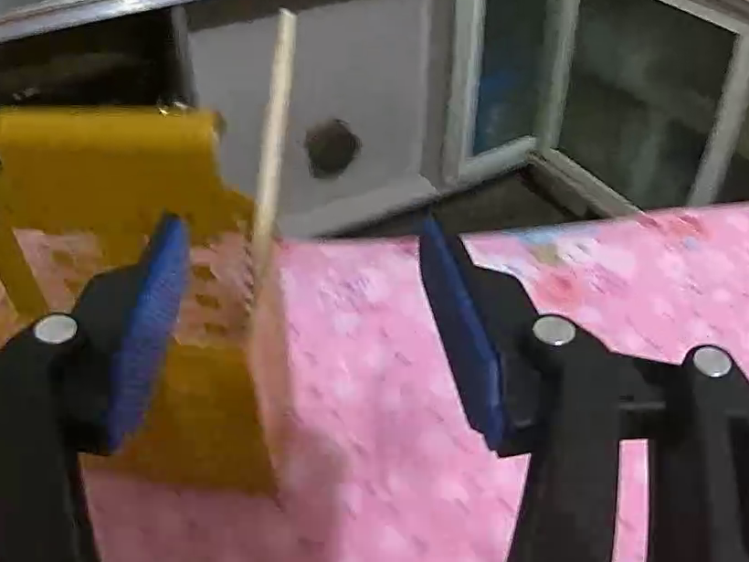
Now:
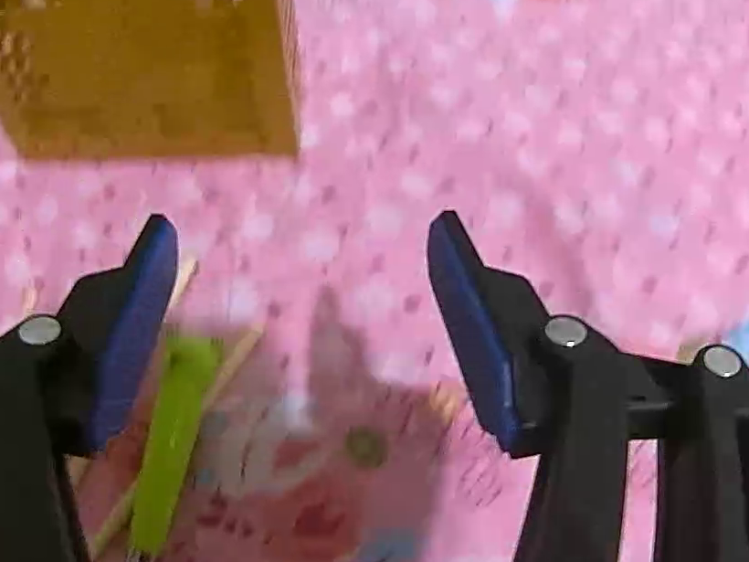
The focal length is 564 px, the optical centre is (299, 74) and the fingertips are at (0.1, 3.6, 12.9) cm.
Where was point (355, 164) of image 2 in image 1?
[339, 513]
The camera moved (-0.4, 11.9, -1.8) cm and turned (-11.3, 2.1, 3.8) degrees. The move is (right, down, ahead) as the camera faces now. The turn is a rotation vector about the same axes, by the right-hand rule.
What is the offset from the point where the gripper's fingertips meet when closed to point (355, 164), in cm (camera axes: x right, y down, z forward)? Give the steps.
In image 1: (339, 513)
Lens distortion: too large to triangulate
Estimated depth: about 25.8 cm
Right of the camera = (x - centre x) * depth / focal length = (355 - 299) * 25.8 / 564 = 2.6 cm
Down from the camera = (y - centre y) * depth / focal length = (164 - 74) * 25.8 / 564 = 4.1 cm
From the fingertips = (right, down, depth) - fingertips = (2.6, 4.1, 25.8) - (0.1, 3.6, 12.9) = (2.5, 0.5, 12.9) cm
Between the fingers? no
